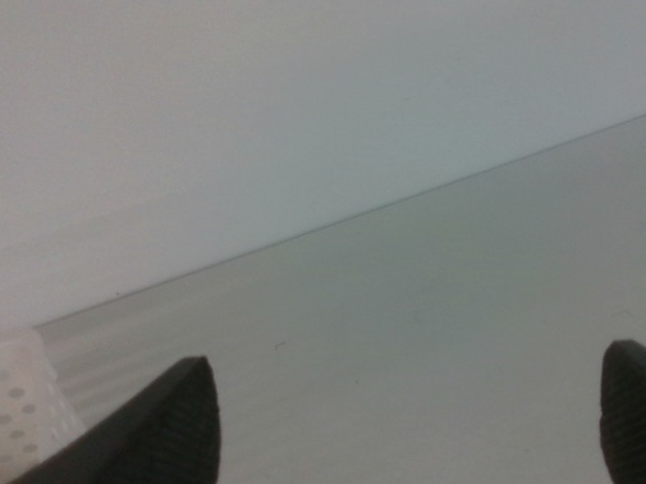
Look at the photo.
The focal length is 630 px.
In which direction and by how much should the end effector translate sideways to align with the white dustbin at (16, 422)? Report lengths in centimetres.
Looks like 23.2 centimetres left.

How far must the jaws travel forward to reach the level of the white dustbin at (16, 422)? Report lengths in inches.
About 8.5 inches.

